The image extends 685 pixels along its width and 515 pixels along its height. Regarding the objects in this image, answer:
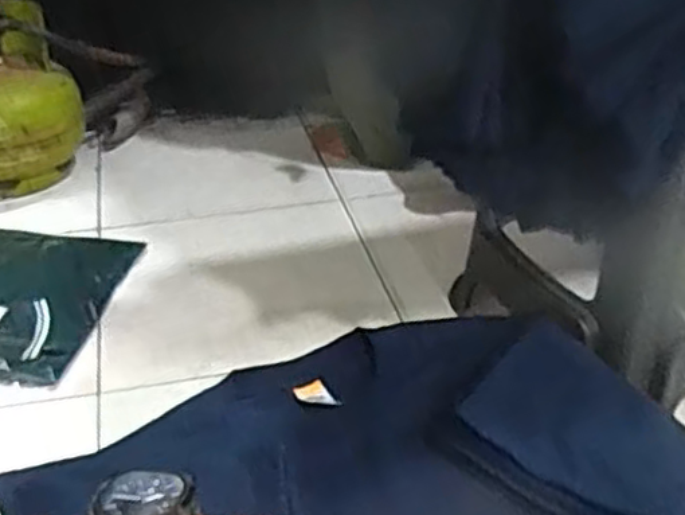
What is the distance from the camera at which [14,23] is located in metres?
1.347

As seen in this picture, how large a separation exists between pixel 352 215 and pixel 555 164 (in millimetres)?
573

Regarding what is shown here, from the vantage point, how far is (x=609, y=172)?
2.678 feet

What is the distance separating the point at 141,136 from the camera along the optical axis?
160.4cm

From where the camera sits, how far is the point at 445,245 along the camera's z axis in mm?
1316

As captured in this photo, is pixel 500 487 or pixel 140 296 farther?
pixel 140 296

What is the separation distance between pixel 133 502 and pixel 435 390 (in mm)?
479

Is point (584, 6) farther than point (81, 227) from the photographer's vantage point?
No

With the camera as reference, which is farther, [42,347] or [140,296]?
[140,296]

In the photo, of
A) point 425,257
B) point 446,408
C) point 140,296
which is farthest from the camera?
point 425,257

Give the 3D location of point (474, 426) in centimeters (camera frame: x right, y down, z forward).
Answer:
(11.5, 14.7, 76.4)

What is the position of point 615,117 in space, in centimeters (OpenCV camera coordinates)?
(23.7, -12.1, 75.4)

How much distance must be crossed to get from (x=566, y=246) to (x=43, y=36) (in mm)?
888

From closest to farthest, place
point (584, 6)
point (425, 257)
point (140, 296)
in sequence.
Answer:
point (584, 6) < point (140, 296) < point (425, 257)

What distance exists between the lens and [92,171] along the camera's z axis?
147.9 centimetres

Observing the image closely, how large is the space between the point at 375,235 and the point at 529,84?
0.607m

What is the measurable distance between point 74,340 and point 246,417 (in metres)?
0.375

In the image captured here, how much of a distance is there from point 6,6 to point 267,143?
53.0 cm

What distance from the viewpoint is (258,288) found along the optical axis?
46.92 inches

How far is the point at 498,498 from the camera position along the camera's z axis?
72.4 centimetres

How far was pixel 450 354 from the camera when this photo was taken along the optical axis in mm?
826

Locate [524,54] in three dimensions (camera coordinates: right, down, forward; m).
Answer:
(0.150, -0.167, 0.709)

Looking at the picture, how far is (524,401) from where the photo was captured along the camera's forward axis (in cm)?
78.2
